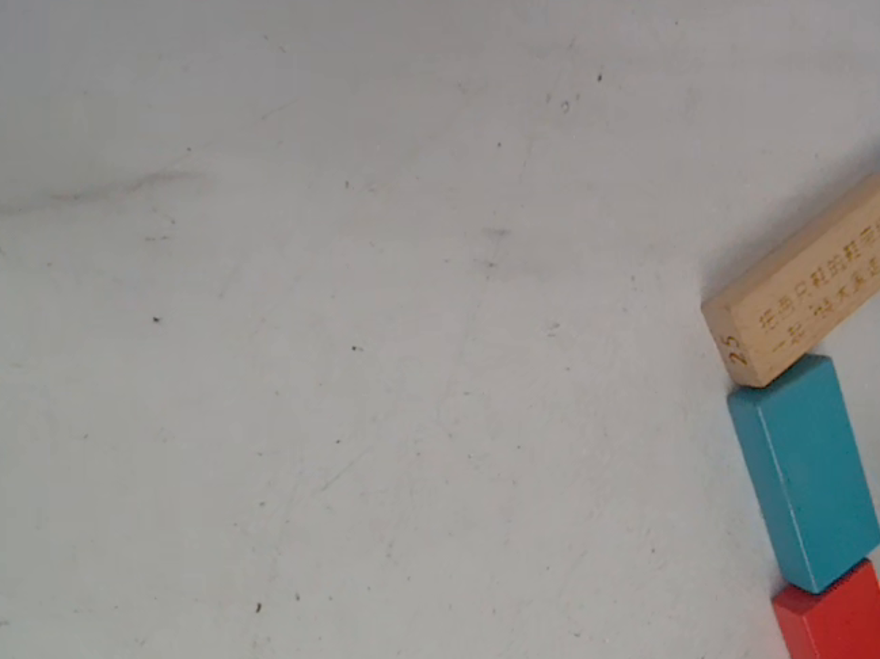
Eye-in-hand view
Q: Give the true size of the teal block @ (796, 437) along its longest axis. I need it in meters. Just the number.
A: 0.062
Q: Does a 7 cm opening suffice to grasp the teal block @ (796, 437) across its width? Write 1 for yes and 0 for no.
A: 1
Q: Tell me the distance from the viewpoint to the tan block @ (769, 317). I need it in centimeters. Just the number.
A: 25.2
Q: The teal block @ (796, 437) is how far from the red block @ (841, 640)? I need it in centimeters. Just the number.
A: 6.4
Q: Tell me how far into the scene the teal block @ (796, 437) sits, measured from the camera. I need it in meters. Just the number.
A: 0.260
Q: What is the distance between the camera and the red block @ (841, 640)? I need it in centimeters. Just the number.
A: 27.8
